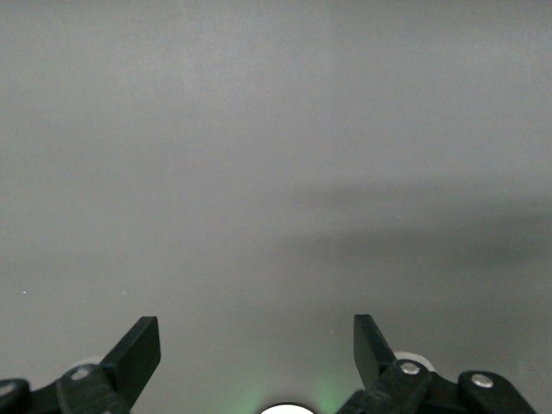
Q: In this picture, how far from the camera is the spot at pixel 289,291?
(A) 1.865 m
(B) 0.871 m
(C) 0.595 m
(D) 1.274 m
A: C
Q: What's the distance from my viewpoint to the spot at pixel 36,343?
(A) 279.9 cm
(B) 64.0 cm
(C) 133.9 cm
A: B
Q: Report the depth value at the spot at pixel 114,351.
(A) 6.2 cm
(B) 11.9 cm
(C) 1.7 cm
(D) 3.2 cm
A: B
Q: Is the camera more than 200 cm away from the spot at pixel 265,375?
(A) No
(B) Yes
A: A
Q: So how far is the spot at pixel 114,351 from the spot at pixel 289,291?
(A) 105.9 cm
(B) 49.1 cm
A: B
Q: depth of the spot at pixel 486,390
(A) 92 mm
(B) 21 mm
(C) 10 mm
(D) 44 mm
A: A
